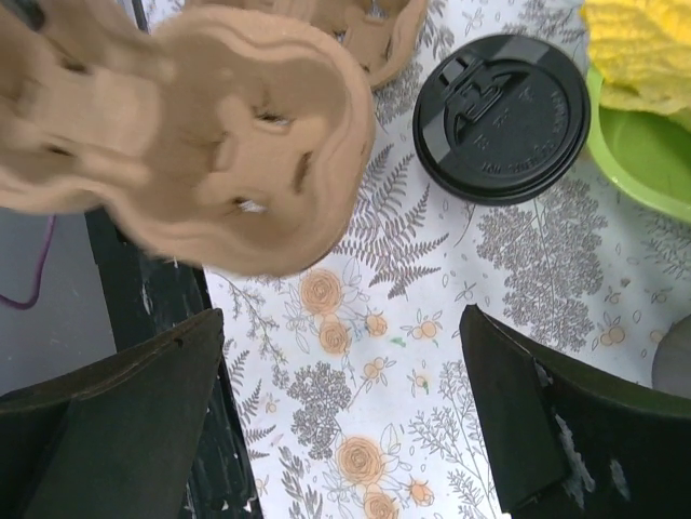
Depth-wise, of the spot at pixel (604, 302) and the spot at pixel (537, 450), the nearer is the spot at pixel (537, 450).
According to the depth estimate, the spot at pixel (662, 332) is 0.288 m from the camera.
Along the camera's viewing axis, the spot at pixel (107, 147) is 0.178 m out.
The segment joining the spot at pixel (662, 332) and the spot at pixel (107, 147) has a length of 0.350 m.
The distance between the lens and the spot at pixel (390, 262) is 0.353 m.
